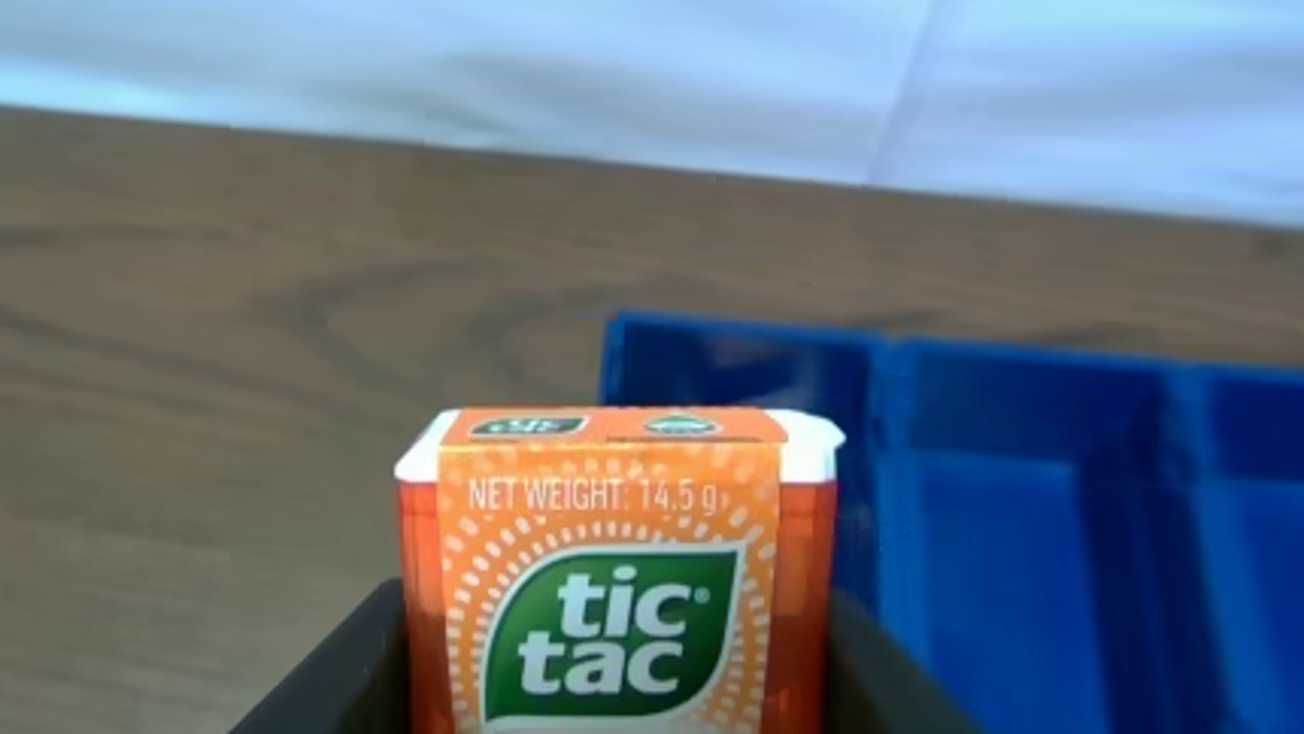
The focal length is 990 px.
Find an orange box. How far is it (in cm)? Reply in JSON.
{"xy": [614, 529], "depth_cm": 8.0}
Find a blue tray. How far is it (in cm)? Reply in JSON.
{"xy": [1208, 562], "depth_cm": 30.7}
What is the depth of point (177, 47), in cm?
45.8
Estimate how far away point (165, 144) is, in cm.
49.5
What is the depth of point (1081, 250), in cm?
46.6
